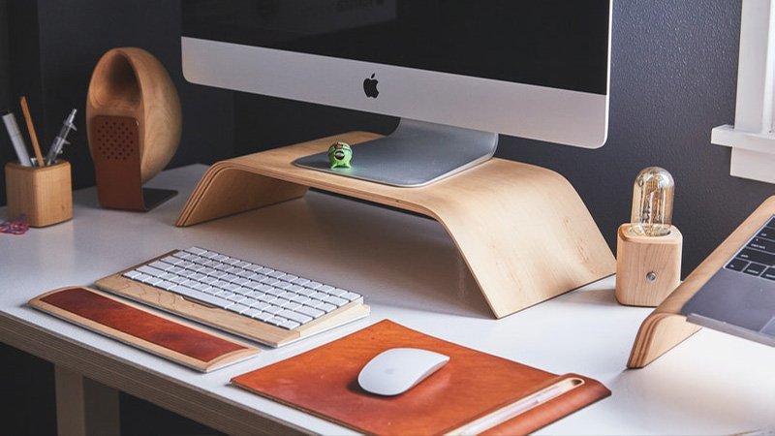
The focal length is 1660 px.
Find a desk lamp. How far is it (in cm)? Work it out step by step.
Location: (649, 243)
Endpoints: (642, 305), (657, 167)
Size in the image = sqrt((657 - 642)**2 + (305 - 167)**2) = 139 px
Physical size ~ 15.9 cm
Depth = focal length * physical size / size in the image = 1660 * 15.9 / 139 = 189.9 cm
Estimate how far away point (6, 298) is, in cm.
192.2
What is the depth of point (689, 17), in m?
2.00
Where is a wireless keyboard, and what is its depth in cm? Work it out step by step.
Location: (237, 295)
Endpoints: (98, 280), (365, 315)
Size in the image = sqrt((365 - 98)**2 + (315 - 280)**2) = 269 px
Physical size ~ 30.8 cm
Depth = focal length * physical size / size in the image = 1660 * 30.8 / 269 = 190.1 cm
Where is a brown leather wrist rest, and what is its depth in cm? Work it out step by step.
Location: (142, 327)
Endpoints: (30, 300), (255, 353)
Size in the image = sqrt((255 - 30)**2 + (353 - 300)**2) = 231 px
Physical size ~ 25.4 cm
Depth = focal length * physical size / size in the image = 1660 * 25.4 / 231 = 182.5 cm
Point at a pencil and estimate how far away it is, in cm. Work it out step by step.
Location: (32, 132)
Endpoints: (22, 95), (42, 166)
Size in the image = sqrt((42 - 22)**2 + (166 - 95)**2) = 74 px
Physical size ~ 9.6 cm
Depth = focal length * physical size / size in the image = 1660 * 9.6 / 74 = 215.4 cm
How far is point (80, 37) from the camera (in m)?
2.37
